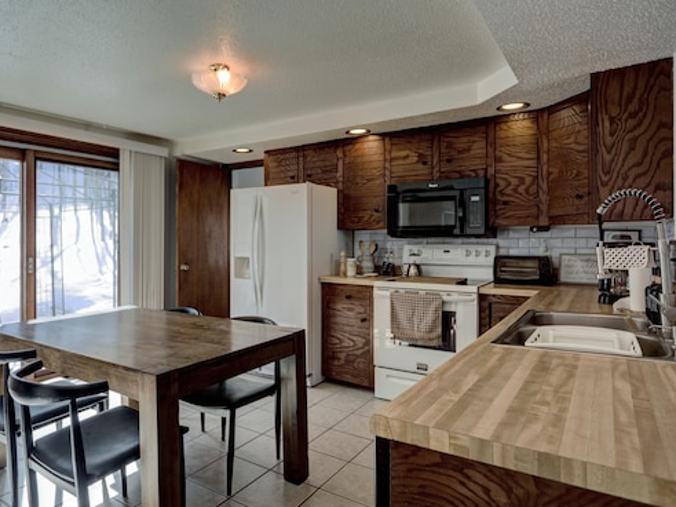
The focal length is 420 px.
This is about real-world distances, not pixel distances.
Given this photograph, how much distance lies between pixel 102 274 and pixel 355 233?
2.57 meters

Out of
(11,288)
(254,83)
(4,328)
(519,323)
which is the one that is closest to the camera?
(519,323)

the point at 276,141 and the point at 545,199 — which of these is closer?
the point at 545,199

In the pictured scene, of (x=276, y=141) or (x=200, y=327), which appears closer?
(x=200, y=327)

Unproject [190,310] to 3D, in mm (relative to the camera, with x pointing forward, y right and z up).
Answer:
(2793, -1004, -385)

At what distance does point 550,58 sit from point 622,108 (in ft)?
1.56

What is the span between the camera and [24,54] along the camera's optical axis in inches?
86.3

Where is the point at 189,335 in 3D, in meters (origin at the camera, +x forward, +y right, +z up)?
(2.04, -0.74, -0.40)

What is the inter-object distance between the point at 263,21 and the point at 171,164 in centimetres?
308

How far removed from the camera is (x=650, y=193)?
7.43 feet

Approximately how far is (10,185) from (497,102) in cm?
394

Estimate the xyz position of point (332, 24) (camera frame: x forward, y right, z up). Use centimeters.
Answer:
(203, -3, 112)

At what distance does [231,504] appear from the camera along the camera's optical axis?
1975 millimetres

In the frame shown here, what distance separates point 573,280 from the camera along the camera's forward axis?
325 centimetres

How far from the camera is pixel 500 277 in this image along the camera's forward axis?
10.8 ft

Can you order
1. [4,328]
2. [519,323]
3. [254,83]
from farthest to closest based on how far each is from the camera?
[254,83] > [4,328] > [519,323]

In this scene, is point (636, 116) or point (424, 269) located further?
point (424, 269)

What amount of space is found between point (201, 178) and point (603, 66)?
11.9 feet

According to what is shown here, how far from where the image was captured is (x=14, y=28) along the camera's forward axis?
191 cm

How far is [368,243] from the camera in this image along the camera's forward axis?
4.07 m

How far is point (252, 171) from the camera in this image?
4847mm

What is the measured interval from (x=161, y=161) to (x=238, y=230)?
132 cm

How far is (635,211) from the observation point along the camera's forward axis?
7.80 ft
